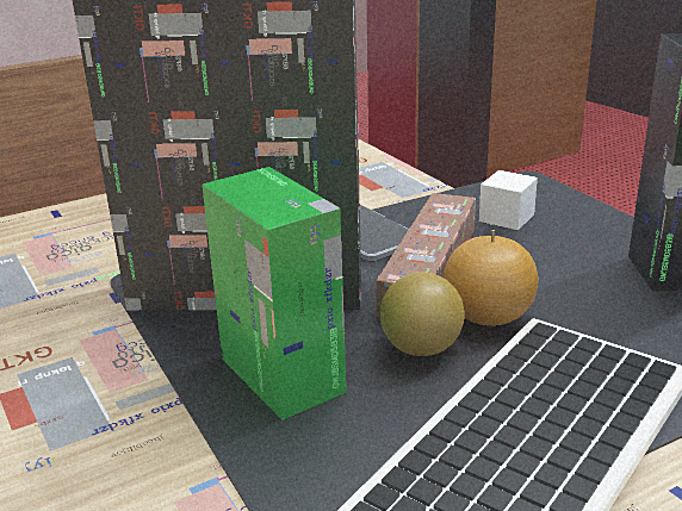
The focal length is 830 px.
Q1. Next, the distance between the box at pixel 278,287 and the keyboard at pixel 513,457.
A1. My estimate is 7.4 inches.

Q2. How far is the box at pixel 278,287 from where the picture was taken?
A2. Looks like 21.7 inches.

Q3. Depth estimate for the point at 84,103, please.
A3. The depth is 40.0 inches.

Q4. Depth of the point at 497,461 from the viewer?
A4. Looks like 20.9 inches.

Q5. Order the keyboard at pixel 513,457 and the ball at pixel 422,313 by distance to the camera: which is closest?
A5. The keyboard is closer.

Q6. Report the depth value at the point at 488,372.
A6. Around 24.2 inches.

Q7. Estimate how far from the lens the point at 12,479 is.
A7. 21.9 inches.

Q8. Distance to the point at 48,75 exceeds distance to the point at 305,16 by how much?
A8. The gap is 14.3 inches.

